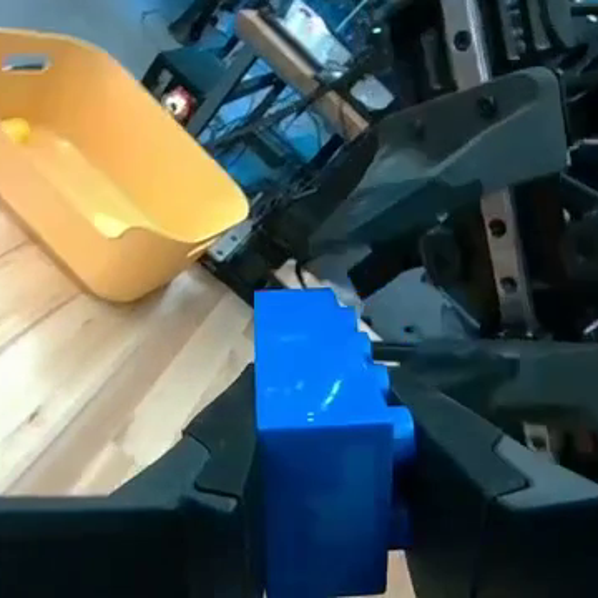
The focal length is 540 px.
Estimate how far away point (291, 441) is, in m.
0.077
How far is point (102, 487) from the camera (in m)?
0.415
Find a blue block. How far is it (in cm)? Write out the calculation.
Pixel: (336, 437)
Endpoints: (259, 445), (413, 440)
Apparent size = sqrt((413 - 259)**2 + (445 - 440)**2) = 154 px
Real size ~ 2.4 cm
Distance from the camera = focal length * real size / apparent size = 540 * 2.4 / 154 = 8.4 cm
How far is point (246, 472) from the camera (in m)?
0.065
